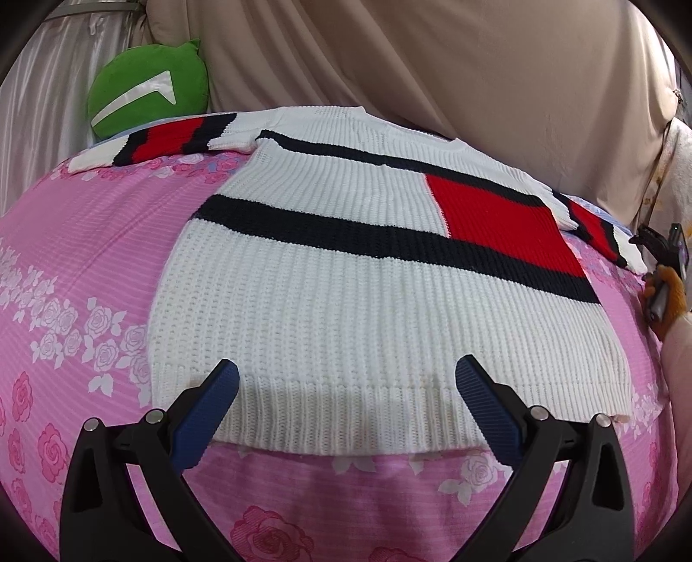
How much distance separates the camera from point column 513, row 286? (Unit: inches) Around 7.7 inches
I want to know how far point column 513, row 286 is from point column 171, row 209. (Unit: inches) Around 12.2 inches
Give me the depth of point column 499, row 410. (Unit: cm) Around 6.9 centimeters
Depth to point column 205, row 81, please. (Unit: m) Around 0.460 meters
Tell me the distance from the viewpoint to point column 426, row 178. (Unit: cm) Around 30.9 centimeters
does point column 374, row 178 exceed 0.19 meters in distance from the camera Yes
